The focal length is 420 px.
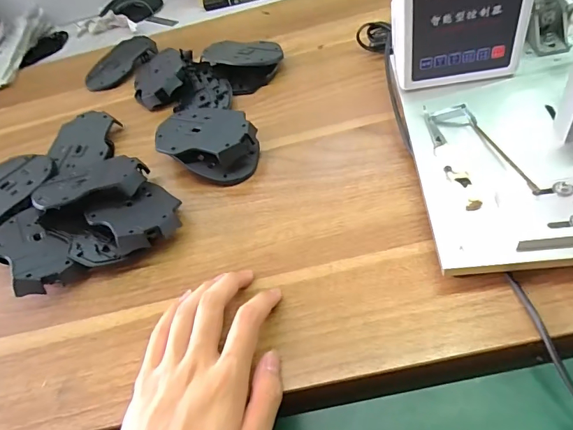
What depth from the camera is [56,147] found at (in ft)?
1.636

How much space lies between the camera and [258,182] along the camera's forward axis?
41.9 centimetres

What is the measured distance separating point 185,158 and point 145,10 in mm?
513

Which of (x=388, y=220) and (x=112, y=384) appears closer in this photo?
(x=112, y=384)

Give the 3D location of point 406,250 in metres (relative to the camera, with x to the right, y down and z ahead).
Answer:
(0.095, 0.029, 0.334)

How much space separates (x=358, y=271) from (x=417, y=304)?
51mm

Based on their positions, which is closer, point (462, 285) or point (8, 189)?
point (462, 285)

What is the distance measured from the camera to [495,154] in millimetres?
339

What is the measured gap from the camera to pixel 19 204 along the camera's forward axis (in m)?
0.458

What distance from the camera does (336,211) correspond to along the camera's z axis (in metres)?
0.372

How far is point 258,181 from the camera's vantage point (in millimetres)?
419

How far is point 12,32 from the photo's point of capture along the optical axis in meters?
0.829

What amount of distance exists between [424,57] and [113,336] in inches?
14.39

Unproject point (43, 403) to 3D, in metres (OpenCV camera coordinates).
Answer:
(-0.181, 0.140, 0.314)

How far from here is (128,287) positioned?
1.199 feet

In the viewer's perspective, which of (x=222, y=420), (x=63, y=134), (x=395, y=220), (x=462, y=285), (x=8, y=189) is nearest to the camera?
(x=222, y=420)

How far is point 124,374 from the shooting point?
1.046ft

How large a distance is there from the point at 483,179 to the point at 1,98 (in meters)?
0.696

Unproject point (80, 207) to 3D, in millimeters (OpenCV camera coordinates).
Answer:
(-200, -7, 407)

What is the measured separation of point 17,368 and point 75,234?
12.1cm

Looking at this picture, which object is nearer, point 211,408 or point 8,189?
point 211,408

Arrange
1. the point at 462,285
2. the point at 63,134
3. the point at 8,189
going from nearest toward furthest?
1. the point at 462,285
2. the point at 8,189
3. the point at 63,134

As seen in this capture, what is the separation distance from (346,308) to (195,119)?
26.8cm
